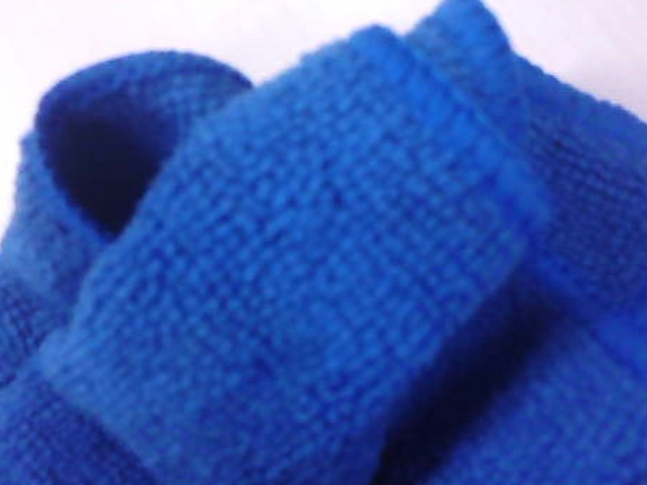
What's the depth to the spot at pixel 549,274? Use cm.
10.0
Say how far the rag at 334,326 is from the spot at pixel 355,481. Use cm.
2.4
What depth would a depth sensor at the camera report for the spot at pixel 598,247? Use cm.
10.7
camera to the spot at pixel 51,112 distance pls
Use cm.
8.6
